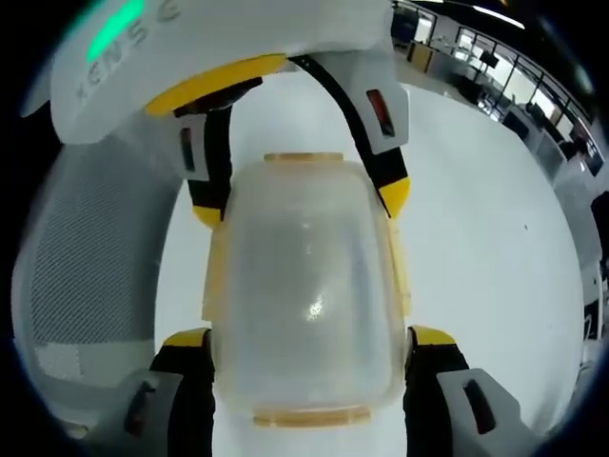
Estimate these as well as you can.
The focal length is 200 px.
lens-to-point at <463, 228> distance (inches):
8
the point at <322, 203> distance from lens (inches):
7
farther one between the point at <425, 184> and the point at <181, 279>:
point at <425, 184>
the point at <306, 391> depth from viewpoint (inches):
4
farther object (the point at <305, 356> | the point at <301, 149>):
point at <301, 149>
